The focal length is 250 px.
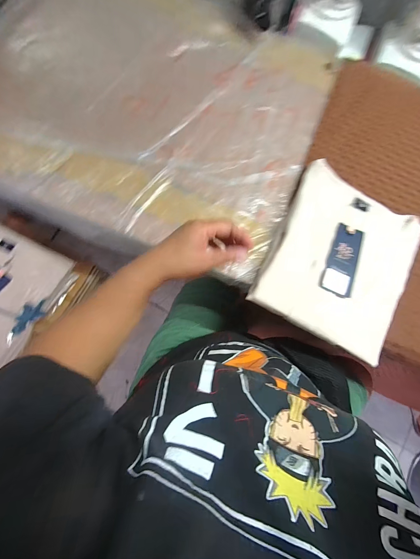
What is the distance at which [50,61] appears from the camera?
48.1 centimetres

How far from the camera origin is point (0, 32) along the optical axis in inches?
19.25

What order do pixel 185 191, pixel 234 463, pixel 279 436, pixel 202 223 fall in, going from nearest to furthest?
pixel 234 463 → pixel 279 436 → pixel 202 223 → pixel 185 191

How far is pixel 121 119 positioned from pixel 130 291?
34.0cm

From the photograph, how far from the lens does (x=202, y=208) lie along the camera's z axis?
1.360ft

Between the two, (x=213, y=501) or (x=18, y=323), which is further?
(x=18, y=323)

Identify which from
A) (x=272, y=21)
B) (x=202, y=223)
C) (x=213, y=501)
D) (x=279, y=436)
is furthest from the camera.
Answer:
(x=272, y=21)

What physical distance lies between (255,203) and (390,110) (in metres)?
0.329

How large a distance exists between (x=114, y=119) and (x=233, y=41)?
0.271 metres

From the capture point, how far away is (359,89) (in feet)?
1.560

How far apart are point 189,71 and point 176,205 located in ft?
0.849

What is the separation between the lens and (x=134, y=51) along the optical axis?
475mm

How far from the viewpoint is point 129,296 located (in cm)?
28.8

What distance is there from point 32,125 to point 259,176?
39.1 centimetres

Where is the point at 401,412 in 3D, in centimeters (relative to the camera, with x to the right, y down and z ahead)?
(82.8, 58.0, 98.2)

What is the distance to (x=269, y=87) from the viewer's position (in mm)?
475

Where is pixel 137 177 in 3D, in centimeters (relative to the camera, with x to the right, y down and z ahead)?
(-11.9, -16.7, 42.9)

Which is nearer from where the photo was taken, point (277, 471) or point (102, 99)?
point (277, 471)

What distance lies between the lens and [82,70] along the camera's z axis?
47.6 cm

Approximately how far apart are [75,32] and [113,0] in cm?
9.2

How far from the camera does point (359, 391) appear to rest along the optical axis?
1.732ft

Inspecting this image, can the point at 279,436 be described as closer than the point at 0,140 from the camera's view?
Yes

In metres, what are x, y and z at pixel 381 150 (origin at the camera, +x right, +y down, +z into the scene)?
(0.318, -0.237, 0.457)
